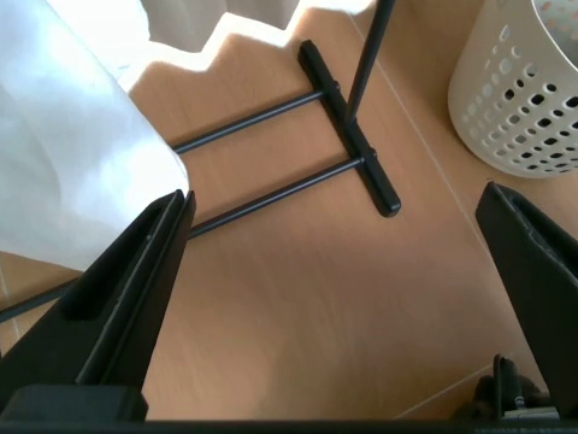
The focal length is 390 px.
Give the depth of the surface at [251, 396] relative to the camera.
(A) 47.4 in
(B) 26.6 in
(B)
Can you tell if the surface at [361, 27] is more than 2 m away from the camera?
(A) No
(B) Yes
(A)
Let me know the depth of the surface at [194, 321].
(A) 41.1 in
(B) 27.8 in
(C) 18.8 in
(B)
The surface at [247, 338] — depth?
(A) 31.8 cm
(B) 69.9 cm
(B)
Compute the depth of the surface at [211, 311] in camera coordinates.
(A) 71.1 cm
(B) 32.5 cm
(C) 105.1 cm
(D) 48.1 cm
(A)
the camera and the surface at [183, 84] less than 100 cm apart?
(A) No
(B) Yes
(B)
